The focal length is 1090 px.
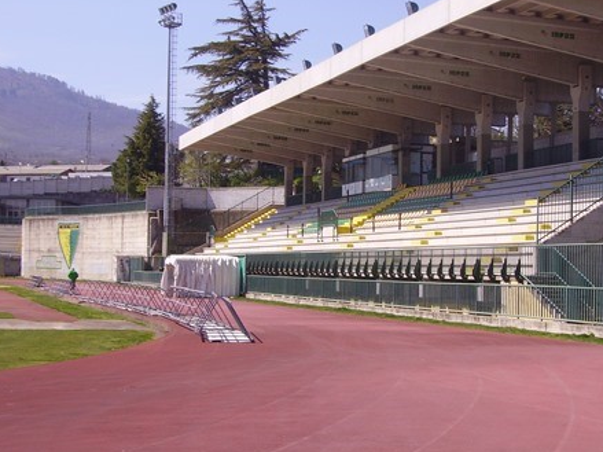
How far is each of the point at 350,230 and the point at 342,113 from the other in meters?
7.50

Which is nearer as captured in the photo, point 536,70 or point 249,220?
point 536,70

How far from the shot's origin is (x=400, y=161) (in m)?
59.5

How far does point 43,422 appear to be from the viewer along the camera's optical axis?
12132mm

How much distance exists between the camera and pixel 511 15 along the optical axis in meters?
35.3

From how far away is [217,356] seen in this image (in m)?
20.7

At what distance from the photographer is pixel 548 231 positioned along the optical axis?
3285 centimetres

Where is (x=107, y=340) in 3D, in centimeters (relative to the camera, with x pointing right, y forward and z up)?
(-437, 2471, -257)

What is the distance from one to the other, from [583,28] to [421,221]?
1265 centimetres

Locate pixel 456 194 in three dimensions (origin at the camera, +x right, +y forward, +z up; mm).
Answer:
(6817, 47956, 1388)

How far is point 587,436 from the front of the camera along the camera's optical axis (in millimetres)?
11305

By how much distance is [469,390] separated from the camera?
15.2 m

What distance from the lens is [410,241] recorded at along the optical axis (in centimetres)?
4442

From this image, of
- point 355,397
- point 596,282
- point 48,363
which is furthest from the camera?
point 596,282

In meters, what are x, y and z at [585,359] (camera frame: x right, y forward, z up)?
(5.23, 20.06, -2.45)

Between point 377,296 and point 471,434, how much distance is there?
89.0 ft

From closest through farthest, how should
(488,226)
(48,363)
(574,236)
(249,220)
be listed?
(48,363), (574,236), (488,226), (249,220)

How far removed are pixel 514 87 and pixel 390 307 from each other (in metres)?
14.0

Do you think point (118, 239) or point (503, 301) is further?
point (118, 239)

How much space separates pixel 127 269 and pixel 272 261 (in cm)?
2025

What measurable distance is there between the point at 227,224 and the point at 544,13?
137 feet

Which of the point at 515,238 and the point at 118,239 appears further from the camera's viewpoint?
the point at 118,239

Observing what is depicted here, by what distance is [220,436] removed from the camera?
11186 millimetres
